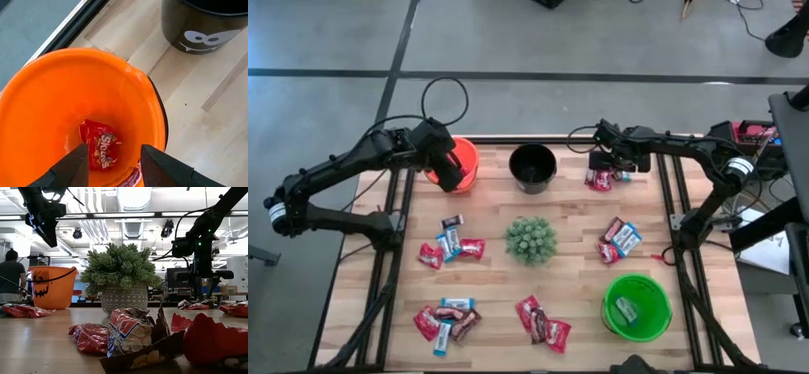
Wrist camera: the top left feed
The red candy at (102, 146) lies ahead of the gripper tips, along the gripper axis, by 6.4 in.
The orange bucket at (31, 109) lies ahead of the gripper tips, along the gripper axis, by 5.2 in.
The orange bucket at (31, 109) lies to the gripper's left.
